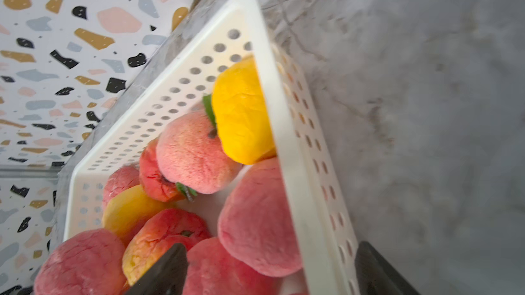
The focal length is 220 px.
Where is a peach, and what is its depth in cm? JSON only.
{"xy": [195, 163], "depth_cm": 16.1}
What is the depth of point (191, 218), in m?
0.196
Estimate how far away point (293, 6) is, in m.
0.208
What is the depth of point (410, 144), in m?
0.133
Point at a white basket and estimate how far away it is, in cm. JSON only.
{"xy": [235, 29], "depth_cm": 14.6}
